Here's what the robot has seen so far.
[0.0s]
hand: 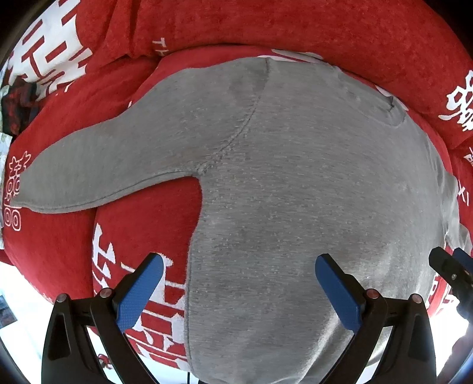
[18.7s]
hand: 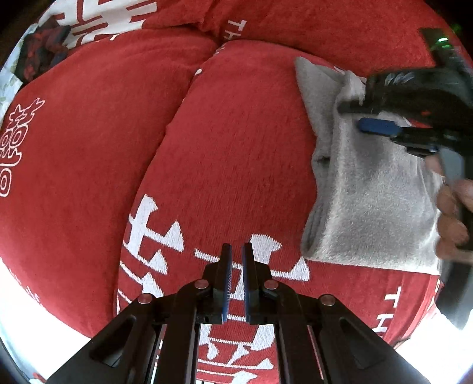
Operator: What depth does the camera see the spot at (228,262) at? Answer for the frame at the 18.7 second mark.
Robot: 9.7cm
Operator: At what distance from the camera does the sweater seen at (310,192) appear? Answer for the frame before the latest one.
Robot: 16.1cm
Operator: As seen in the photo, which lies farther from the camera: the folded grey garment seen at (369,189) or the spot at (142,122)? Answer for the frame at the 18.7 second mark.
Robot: the spot at (142,122)
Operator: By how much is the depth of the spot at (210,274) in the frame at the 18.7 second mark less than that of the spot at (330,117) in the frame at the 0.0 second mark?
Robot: 8.7cm
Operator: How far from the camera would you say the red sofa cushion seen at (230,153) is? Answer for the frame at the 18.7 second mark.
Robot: 16.4cm
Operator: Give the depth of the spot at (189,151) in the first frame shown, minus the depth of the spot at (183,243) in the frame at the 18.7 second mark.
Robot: 2.8cm
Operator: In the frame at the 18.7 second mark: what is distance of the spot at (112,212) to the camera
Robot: 15.0cm
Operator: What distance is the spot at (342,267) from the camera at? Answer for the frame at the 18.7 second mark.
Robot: 14.7cm
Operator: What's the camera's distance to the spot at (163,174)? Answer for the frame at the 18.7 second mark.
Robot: 16.3cm
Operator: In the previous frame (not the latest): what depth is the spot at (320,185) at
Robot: 16.2cm
